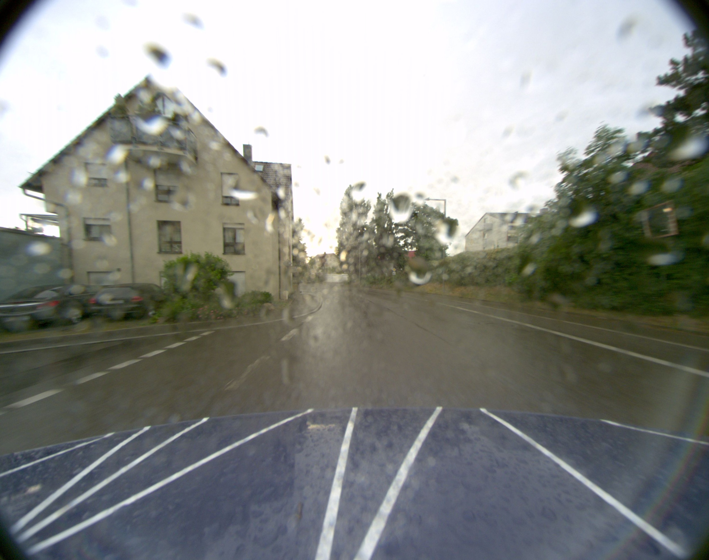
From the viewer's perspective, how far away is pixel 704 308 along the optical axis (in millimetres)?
6085

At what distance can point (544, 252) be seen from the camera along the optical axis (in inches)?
442

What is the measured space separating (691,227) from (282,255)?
18.4 m

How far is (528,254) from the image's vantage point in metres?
11.9

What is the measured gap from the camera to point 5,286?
946cm

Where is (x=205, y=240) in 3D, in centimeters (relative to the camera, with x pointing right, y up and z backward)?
(-833, 236, -1381)

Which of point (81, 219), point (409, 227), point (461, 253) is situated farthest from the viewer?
point (409, 227)

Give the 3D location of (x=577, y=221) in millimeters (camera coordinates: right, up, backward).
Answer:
(8545, 2356, -9615)

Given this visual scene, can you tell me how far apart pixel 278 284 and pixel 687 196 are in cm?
1768

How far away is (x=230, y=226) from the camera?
555 inches

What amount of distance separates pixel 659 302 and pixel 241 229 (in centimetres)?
1716

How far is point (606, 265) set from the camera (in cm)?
827

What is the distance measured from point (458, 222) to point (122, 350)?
39.9 m

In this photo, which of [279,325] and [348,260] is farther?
[348,260]

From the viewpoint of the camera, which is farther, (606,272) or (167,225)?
(167,225)

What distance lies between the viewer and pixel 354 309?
14197 millimetres

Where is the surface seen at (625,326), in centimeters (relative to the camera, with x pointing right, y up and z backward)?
(802, -129, -741)

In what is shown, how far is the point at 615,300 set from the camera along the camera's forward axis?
26.7 feet

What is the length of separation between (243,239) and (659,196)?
56.0ft

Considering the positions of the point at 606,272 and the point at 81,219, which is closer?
the point at 606,272

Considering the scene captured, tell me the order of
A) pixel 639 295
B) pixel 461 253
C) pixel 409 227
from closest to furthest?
pixel 639 295
pixel 461 253
pixel 409 227

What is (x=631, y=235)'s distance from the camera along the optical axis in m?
8.06

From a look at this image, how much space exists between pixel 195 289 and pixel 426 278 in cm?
2472
